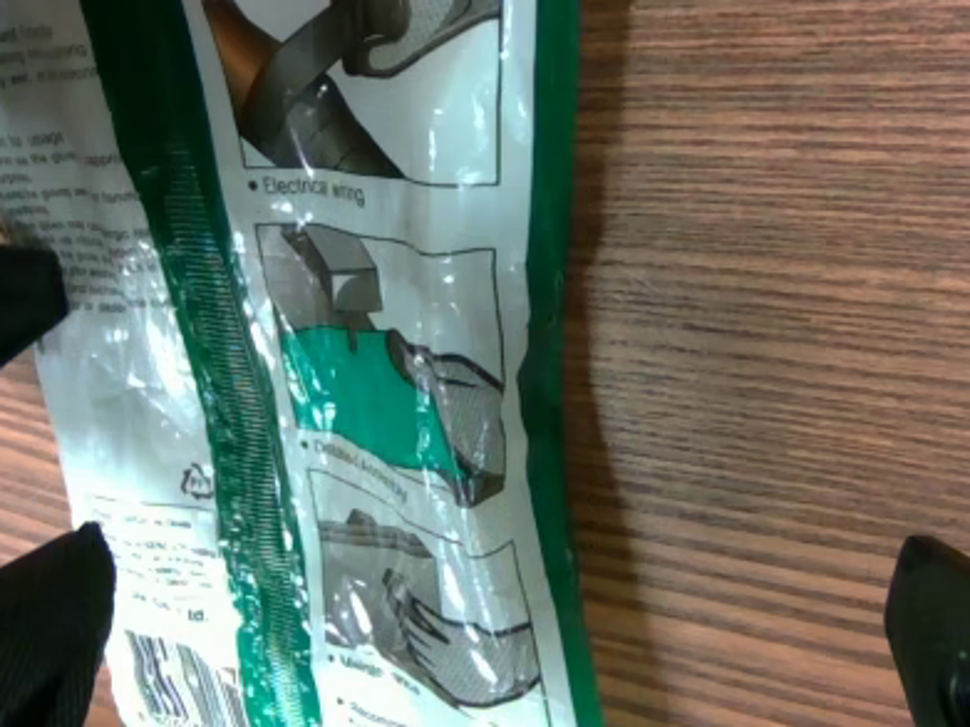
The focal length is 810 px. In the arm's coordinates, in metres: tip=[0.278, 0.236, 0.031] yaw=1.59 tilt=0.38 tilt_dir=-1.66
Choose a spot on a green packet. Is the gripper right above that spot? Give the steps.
Green packet: pixel (241, 21)
Going straight down, the gripper lands at: (597, 403)
Error right in the image ~ -0.050 m
Error up in the image ~ 0.059 m
Image right, in the arm's axes = (cos(yaw), sin(yaw)) = (cos(1.59), sin(1.59)) = (-0.019, 1.000)
Image up, in the arm's axes = (-sin(yaw), cos(yaw)) = (-1.000, -0.019)
Move = error right * image right + error up * image up = -0.050 * (-0.019, 1.000) + 0.059 * (-1.000, -0.019) = (-0.058, -0.051) m
New position = tip + move = (0.278, 0.236) + (-0.058, -0.051) = (0.220, 0.185) m
Length of the move = sqrt((-0.058)**2 + (-0.051)**2) = 0.077 m
Lined up (within 0.02 m)? 0.077 >= 0.02, so no
